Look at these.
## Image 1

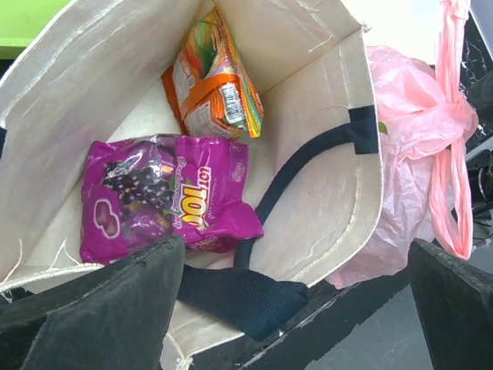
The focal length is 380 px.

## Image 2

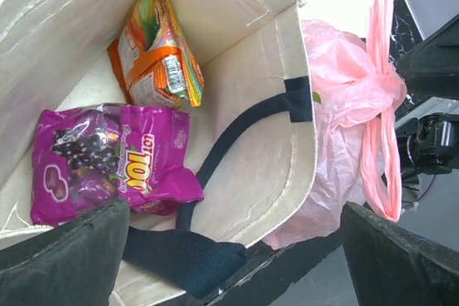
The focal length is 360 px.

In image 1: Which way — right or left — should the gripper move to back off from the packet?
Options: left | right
right
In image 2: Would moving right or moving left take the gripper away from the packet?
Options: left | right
right
